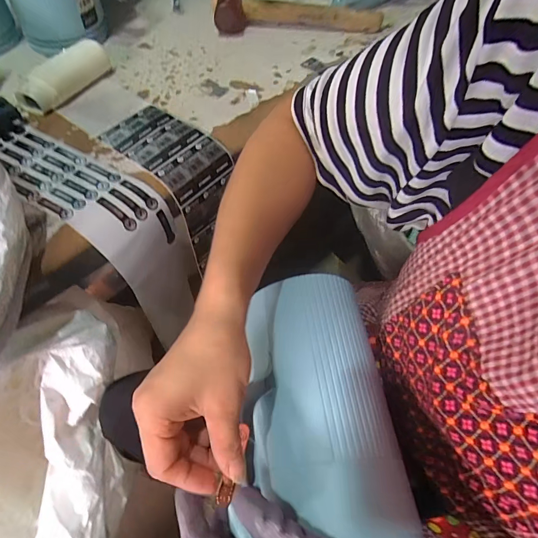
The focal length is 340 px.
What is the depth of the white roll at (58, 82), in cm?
50.4
